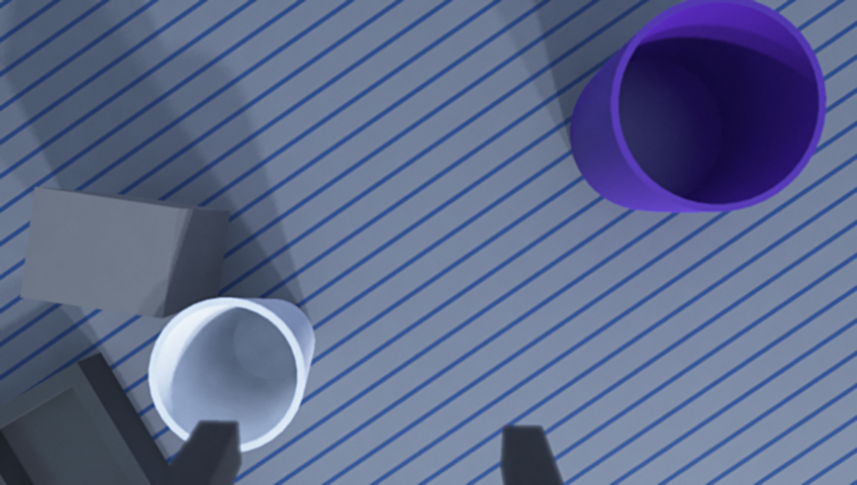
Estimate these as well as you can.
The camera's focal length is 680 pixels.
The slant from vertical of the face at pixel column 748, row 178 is 1°.
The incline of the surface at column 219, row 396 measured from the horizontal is 83°.
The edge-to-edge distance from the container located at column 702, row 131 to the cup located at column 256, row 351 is 15 cm.
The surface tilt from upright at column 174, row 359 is 7°.
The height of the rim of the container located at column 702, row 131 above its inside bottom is 9 cm.
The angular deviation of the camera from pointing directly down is 2°.
